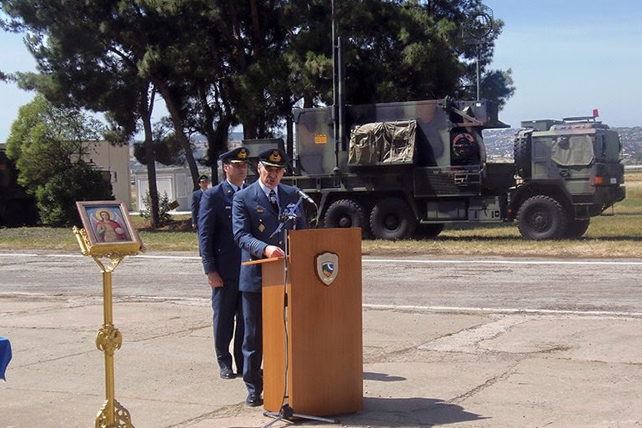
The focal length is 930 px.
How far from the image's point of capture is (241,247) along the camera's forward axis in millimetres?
6746

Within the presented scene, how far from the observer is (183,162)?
36.7 meters

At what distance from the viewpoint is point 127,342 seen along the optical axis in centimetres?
985

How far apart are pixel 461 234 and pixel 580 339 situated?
1605 centimetres

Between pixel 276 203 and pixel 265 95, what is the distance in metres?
23.6

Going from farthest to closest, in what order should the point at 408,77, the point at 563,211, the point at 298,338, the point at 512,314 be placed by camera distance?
the point at 408,77, the point at 563,211, the point at 512,314, the point at 298,338

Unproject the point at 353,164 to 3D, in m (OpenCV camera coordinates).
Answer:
(0.78, -1.17, 22.18)

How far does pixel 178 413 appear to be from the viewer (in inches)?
268

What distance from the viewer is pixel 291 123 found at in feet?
103

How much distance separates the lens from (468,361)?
832 centimetres

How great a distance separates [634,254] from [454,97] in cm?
1451

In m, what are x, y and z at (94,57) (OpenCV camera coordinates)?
(-7.70, -5.33, 31.98)

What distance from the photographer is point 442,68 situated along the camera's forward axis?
2935cm

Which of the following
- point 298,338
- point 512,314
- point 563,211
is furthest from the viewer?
point 563,211

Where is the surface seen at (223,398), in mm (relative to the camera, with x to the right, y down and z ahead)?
(-751, 1424, 7214)

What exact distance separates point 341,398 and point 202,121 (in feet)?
92.9

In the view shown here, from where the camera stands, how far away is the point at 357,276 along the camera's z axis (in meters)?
6.48

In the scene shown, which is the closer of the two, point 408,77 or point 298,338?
point 298,338

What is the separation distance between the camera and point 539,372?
304 inches

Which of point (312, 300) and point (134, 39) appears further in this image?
point (134, 39)

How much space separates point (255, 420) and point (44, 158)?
3037cm

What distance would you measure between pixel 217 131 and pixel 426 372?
26.6 m

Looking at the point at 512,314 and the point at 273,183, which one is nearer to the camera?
the point at 273,183
